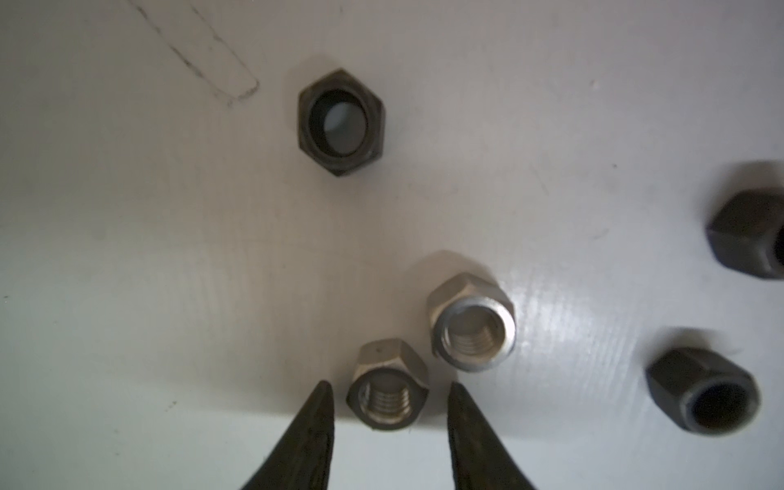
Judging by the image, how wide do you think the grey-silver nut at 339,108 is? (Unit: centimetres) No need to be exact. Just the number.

2

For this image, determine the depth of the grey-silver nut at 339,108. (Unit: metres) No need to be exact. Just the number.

0.08

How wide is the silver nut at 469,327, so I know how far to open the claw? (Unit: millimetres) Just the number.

23

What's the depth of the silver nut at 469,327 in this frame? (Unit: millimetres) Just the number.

88

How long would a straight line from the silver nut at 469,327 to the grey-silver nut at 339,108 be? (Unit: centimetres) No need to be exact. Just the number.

7

